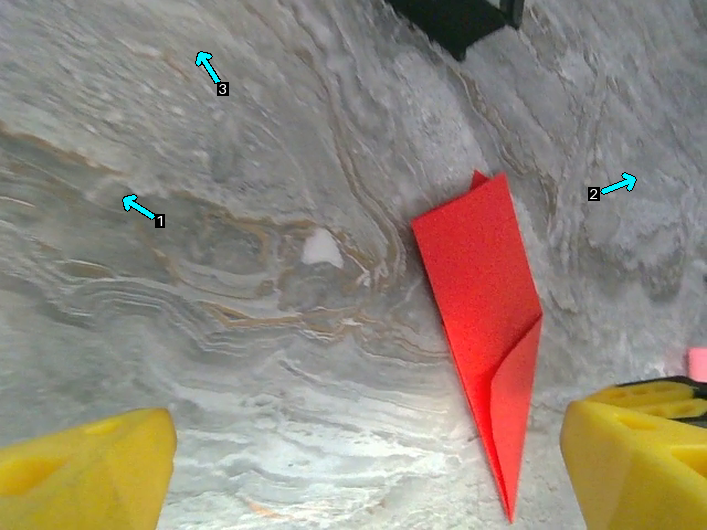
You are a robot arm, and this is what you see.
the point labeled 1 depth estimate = 15.5 centimeters.
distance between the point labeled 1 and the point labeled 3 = 6.8 centimeters.
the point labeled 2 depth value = 40.3 centimeters.
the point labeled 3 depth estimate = 17.4 centimeters.
